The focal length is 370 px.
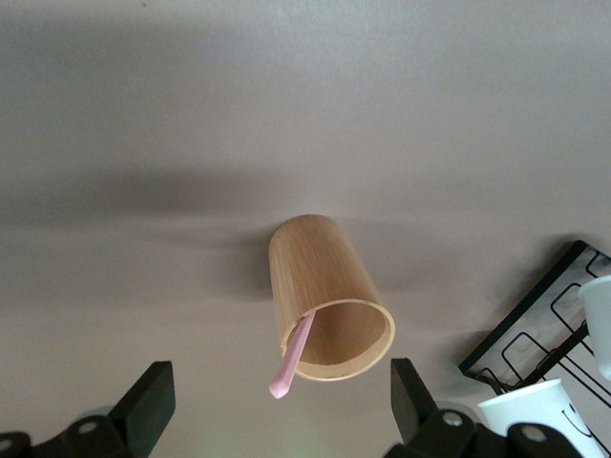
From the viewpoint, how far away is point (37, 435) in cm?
42.7

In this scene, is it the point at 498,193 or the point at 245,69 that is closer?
the point at 245,69

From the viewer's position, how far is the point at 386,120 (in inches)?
12.49

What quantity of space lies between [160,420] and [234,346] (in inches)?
11.16

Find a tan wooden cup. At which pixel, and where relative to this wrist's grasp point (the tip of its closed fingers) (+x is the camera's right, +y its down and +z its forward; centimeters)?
(324,286), offset (2.2, -2.0, 9.8)

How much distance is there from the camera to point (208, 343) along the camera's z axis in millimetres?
403

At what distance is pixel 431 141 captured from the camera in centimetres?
33.4

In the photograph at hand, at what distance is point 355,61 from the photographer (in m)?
0.290

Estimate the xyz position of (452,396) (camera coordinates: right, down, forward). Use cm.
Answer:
(20.9, 24.0, 53.0)

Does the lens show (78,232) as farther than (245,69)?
Yes

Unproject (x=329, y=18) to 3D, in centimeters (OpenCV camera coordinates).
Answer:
(1.6, -15.8, 27.2)

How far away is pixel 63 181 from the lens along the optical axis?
0.969ft

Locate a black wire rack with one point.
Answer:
(535, 340)

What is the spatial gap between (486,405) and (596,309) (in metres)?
0.149

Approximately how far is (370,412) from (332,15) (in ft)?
1.602

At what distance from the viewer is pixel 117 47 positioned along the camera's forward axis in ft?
0.846

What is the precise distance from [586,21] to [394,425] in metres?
0.530

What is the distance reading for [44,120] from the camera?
0.893ft

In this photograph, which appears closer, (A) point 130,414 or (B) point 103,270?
(A) point 130,414

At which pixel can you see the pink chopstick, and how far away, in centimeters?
(292,365), 19.2 centimeters
